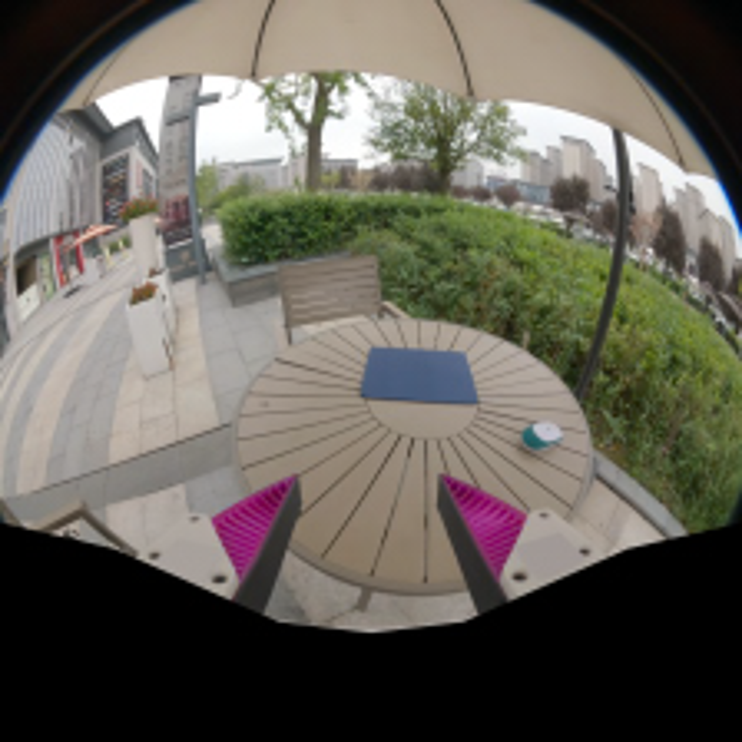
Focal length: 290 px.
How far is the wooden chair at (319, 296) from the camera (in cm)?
137.8
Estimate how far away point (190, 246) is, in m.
4.00
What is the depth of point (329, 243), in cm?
357.3
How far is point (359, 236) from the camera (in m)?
3.06
